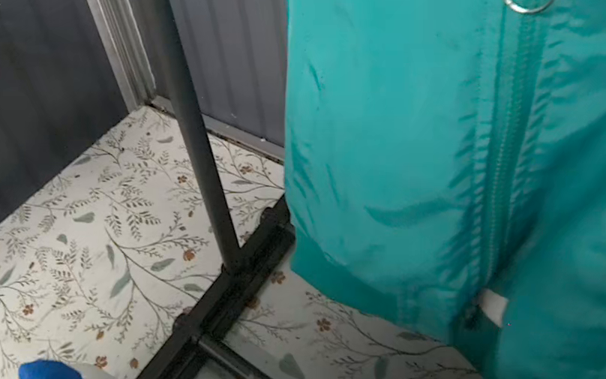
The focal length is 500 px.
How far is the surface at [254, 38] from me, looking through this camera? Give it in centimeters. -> 65
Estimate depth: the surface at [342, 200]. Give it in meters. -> 0.33
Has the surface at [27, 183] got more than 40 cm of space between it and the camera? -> yes
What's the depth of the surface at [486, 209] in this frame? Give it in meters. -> 0.27
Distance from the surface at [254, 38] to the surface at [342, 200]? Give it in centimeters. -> 38
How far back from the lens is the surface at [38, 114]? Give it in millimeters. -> 731
